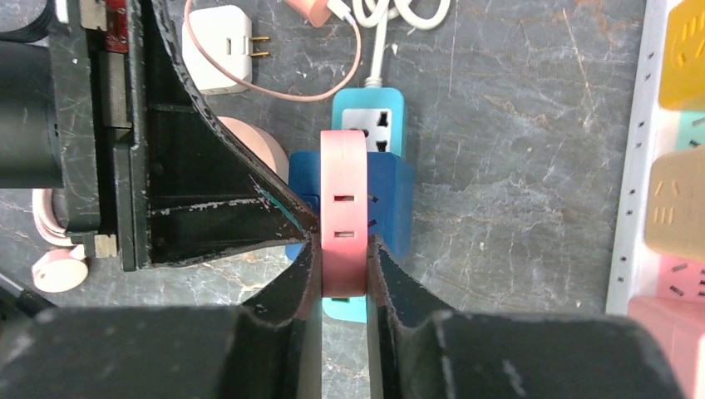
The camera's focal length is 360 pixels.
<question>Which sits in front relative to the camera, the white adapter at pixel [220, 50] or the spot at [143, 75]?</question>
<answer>the spot at [143, 75]</answer>
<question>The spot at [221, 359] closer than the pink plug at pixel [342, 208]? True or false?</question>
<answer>true</answer>
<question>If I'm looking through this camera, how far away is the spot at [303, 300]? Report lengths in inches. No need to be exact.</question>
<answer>3 in</answer>
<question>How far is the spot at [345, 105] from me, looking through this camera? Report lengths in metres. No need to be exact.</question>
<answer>0.25 m</answer>
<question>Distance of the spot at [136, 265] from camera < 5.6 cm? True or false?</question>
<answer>false</answer>
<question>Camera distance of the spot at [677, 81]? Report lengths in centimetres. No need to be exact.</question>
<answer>19 cm</answer>
